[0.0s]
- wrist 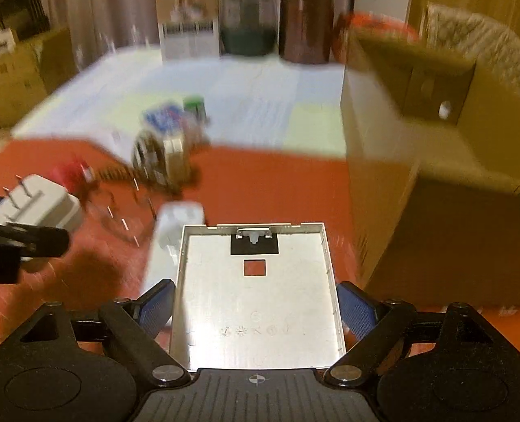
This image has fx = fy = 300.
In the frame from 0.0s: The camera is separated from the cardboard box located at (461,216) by 14.0 cm.
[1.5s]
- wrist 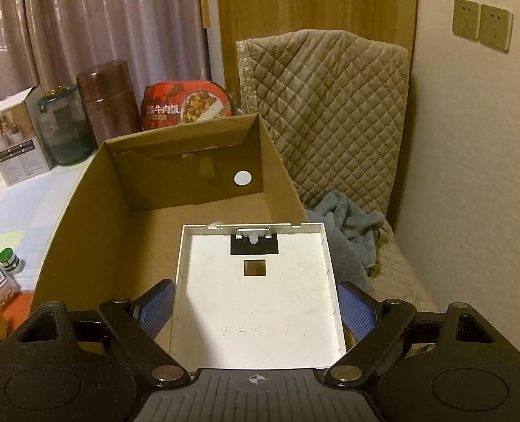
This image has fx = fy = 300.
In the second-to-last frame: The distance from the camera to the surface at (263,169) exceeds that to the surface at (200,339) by 21.2 cm.
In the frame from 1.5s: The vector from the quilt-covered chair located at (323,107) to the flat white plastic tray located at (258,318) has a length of 61.3 cm.
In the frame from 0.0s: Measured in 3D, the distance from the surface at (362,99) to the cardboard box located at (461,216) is 15.1 cm.
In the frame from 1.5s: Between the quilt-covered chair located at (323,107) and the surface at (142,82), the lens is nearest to the quilt-covered chair located at (323,107).
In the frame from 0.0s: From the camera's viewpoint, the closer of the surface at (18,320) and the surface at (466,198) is the surface at (466,198).
